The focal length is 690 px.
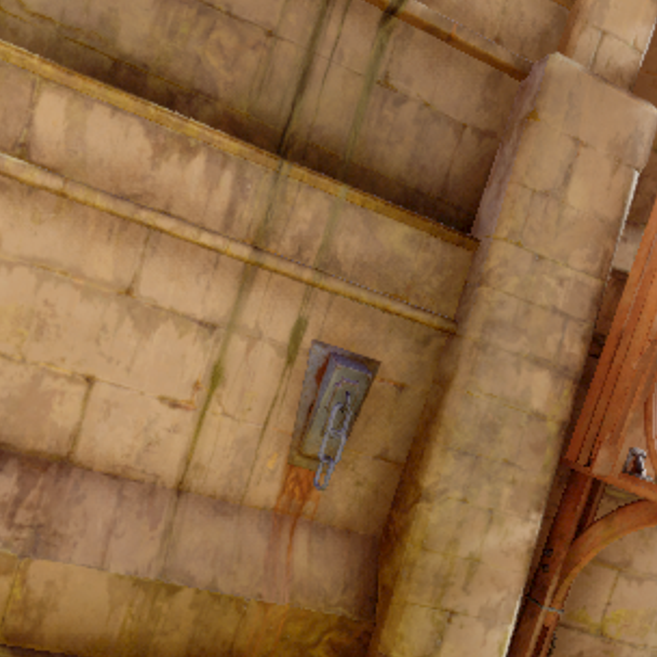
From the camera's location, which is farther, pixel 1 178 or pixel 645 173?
pixel 645 173

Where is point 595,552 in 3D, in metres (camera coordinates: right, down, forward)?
(2.09, 1.76, 5.15)

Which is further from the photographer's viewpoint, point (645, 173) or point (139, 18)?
point (645, 173)

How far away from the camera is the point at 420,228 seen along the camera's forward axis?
17.8 feet

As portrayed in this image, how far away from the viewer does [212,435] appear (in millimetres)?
5070

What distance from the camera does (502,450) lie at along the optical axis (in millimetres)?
5197

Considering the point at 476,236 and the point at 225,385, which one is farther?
the point at 476,236

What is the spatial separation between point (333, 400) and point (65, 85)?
271cm

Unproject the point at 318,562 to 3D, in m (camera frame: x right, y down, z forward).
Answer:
(-0.07, 1.82, 5.12)

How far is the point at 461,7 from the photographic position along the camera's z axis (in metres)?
5.66

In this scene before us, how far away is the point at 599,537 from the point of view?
16.7ft

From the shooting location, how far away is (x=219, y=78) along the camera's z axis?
520 centimetres

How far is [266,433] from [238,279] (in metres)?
1.15

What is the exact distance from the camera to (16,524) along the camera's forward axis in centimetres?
445

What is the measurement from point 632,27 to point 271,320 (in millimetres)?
3754

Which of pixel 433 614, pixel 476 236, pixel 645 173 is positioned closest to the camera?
pixel 433 614

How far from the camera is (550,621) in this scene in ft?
17.6

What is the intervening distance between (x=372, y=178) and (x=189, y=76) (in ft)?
4.91

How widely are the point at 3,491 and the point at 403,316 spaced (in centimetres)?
306

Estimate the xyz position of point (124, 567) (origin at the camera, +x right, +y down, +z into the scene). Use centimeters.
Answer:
(-138, 164, 456)

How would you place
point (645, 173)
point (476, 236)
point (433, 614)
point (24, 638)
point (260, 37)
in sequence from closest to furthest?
1. point (24, 638)
2. point (433, 614)
3. point (260, 37)
4. point (476, 236)
5. point (645, 173)

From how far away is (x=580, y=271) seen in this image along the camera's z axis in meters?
5.50

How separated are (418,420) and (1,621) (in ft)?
10.8
